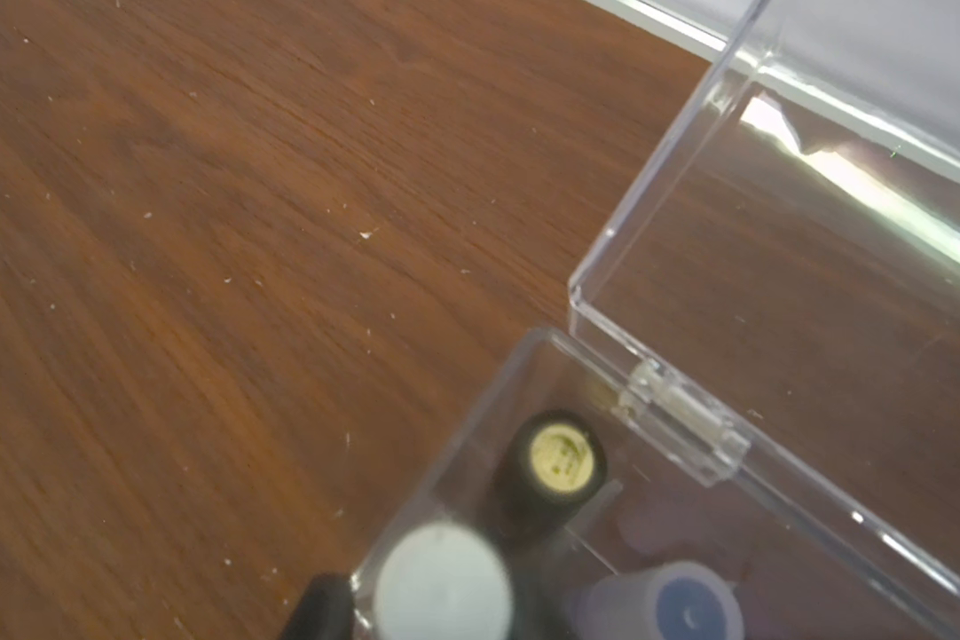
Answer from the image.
(1) Does the open-lidded organizer @ (888, 357) lie closer than 10 cm to the tips of the claw?
Solution: nope
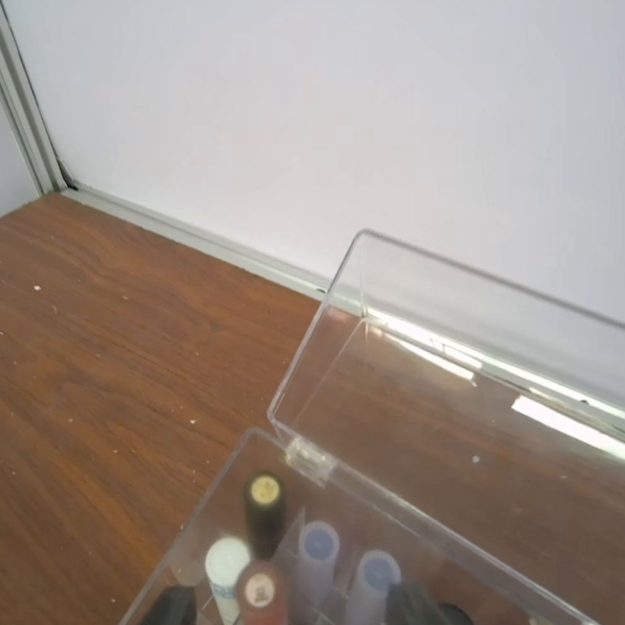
(2) Does the organizer @ (592, 480) lie closer than 17 cm to the tips of the claw?
Solution: nope
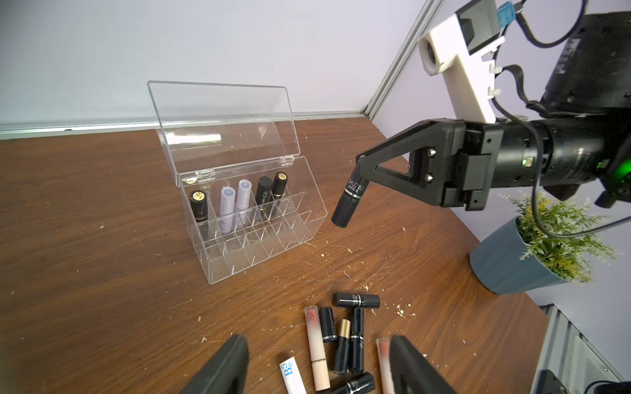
(3) Does the beige-pink tube @ (314, 331) lie closer than 30 cm to the tips of the claw?
Solution: yep
